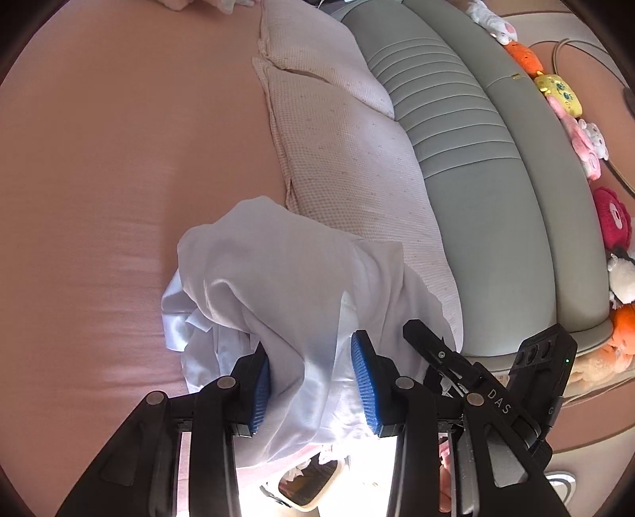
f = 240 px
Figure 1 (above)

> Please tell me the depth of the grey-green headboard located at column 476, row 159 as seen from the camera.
18.7 inches
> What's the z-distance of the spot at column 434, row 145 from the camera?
20.9 inches
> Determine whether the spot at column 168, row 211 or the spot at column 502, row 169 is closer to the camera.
the spot at column 168, row 211
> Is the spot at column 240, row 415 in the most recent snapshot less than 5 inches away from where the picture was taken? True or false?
true
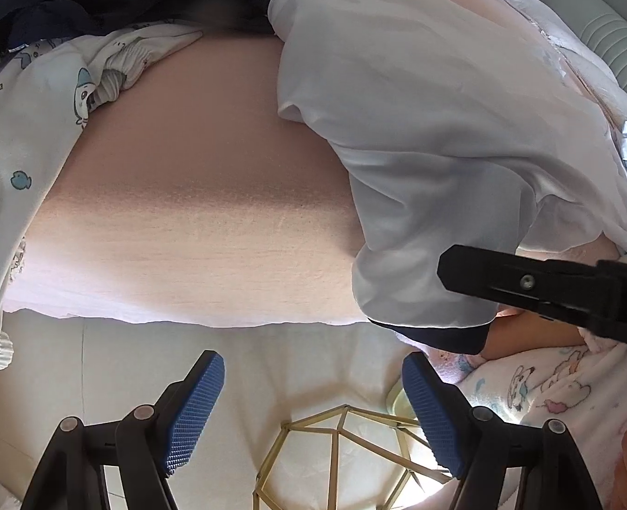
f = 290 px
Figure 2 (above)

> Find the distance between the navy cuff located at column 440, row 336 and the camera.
4.7 inches
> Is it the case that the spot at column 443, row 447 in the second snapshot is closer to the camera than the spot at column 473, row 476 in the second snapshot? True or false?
false
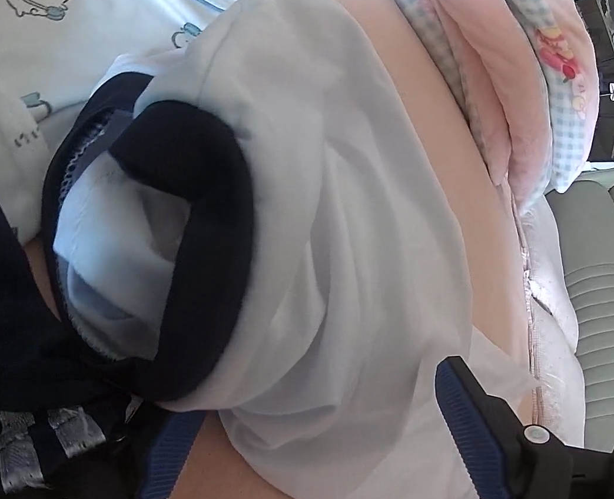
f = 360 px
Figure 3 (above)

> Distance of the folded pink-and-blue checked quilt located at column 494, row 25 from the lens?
19.0 inches
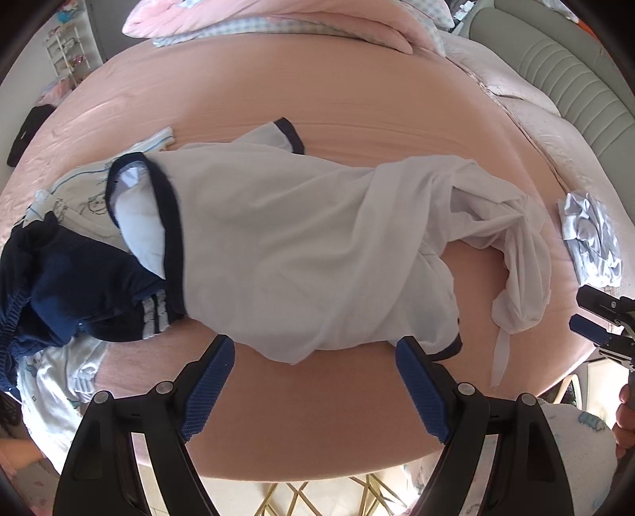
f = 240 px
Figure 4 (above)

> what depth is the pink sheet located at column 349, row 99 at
11.7 inches
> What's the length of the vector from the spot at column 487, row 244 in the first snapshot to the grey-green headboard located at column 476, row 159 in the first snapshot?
8.5 inches
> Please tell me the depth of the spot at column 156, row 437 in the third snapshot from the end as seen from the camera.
2.2 inches
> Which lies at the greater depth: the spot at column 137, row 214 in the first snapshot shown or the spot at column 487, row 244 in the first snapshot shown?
the spot at column 487, row 244 in the first snapshot shown
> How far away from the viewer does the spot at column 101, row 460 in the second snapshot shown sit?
1.9 inches
